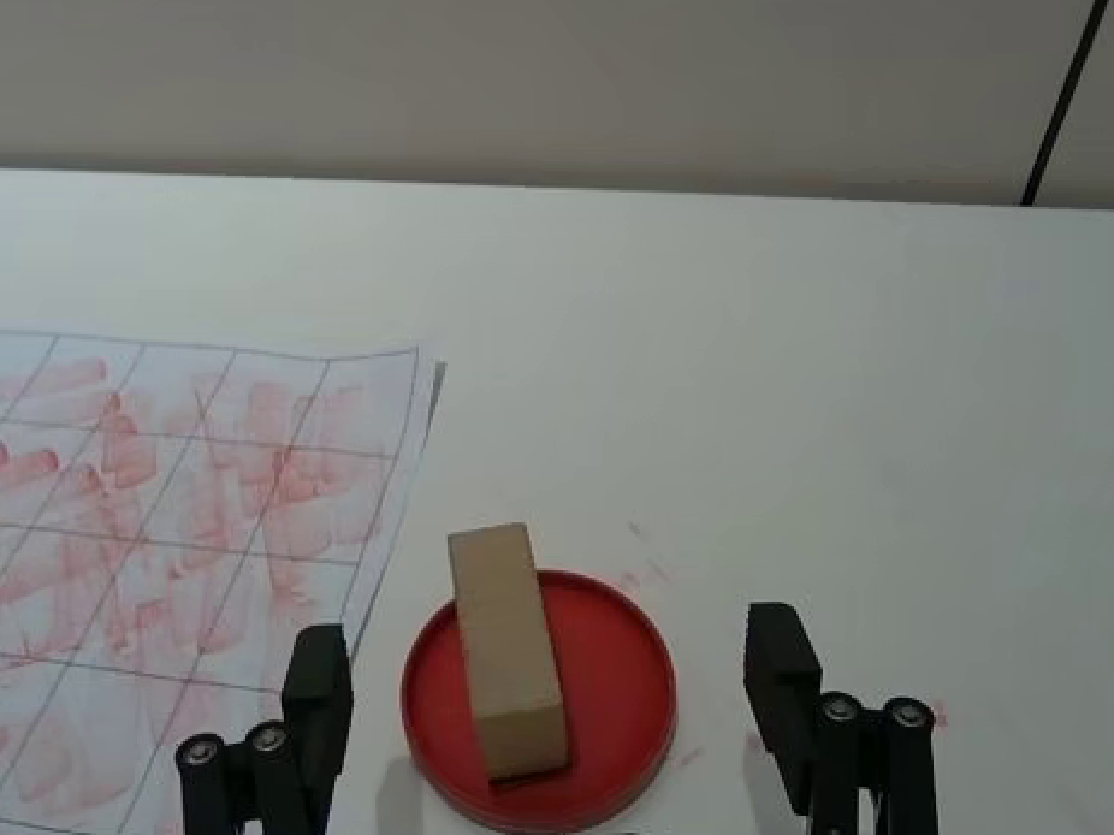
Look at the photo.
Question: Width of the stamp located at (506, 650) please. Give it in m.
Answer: 0.018 m.

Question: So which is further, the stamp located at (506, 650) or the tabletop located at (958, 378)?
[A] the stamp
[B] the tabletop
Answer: B

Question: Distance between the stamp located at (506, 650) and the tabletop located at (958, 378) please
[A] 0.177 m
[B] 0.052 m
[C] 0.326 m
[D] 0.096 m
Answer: A

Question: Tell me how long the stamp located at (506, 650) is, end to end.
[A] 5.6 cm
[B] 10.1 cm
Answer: A

